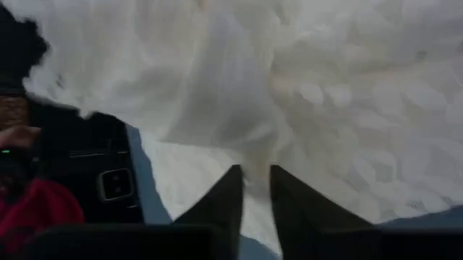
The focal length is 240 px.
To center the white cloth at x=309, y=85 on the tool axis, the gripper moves 3.8 cm right and 3.0 cm up.
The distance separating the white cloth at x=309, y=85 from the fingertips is 7.3 cm.
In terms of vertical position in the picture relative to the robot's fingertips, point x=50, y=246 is further down.
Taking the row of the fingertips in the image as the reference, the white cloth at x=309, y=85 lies above it.
